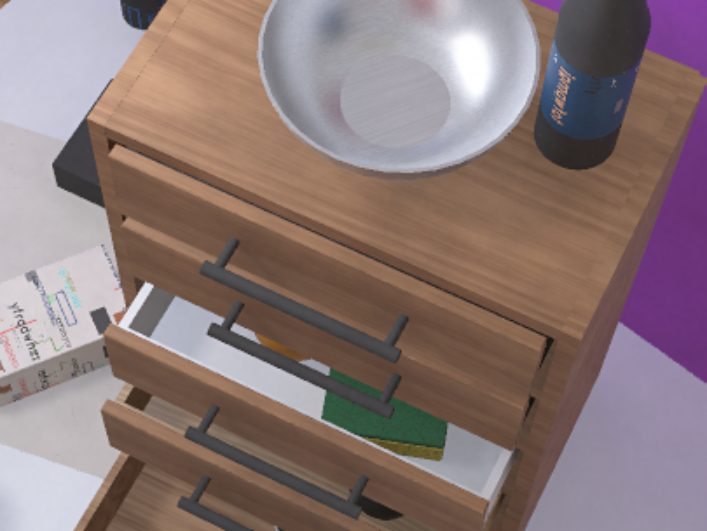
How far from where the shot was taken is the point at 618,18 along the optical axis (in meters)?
1.070

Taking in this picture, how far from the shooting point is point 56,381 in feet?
5.508

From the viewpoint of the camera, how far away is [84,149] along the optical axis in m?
1.763

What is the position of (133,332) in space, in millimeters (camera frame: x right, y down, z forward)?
(-181, 55, 1400)

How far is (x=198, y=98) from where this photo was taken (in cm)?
123.1

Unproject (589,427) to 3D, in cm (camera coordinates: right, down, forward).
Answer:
(23.4, 16.0, 167.9)

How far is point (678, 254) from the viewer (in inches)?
73.30

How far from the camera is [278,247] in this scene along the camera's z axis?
121.8cm

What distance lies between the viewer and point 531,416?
1.338 metres

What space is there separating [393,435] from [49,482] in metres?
0.411

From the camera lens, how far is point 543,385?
1240 millimetres

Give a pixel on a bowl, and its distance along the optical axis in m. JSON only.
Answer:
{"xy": [398, 58], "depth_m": 1.247}
